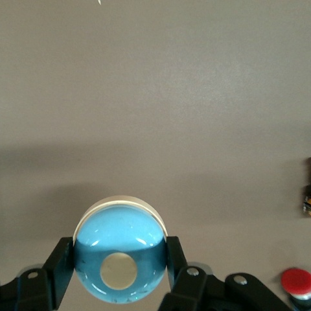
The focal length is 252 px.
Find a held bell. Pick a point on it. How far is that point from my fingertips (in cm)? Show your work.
Where the fingertips would meet: at (119, 247), depth ≈ 16.4 cm
Held bell: at (120, 254), depth ≈ 13.3 cm
Ahead = object depth - fingertip depth = 13.3 - 16.4 = -3.1 cm
Right of the fingertips ≈ 0.3 cm
Down from the fingertips ≈ -0.7 cm
Distance = √(ahead² + right² + down²) = √((-3.1)² + 0.3² + (-0.7)²) = 3.2 cm
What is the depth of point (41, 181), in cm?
29.4
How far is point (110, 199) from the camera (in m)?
0.168
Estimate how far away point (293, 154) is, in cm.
30.8
